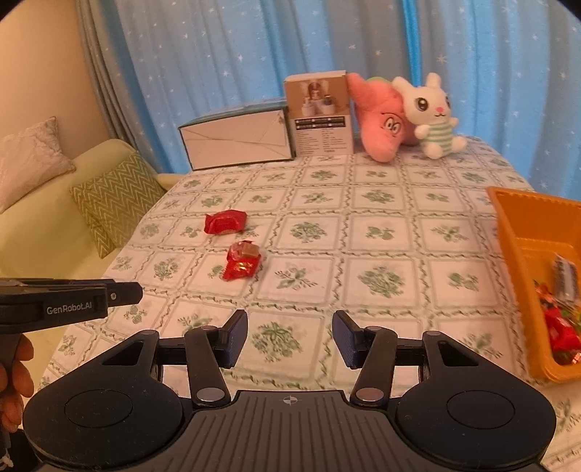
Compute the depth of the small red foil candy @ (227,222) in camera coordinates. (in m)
0.409 metres

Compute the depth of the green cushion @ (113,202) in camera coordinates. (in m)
1.030 metres

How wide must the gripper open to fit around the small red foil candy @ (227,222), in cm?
3.6 centimetres

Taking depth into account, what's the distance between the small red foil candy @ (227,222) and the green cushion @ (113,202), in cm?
94.8 centimetres

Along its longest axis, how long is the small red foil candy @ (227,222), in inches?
2.6 inches

